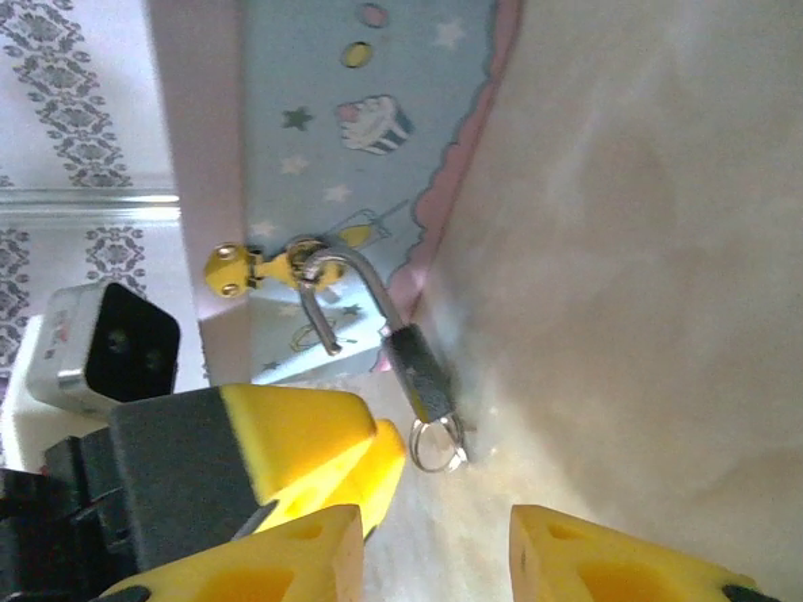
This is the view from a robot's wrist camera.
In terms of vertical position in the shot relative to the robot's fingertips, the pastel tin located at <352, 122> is further up.
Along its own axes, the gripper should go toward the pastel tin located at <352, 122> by 2.0cm to the left and 6.2cm up.
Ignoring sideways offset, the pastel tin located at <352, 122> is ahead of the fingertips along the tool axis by 6.7cm.
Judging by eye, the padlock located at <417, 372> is 16.1cm from the camera.
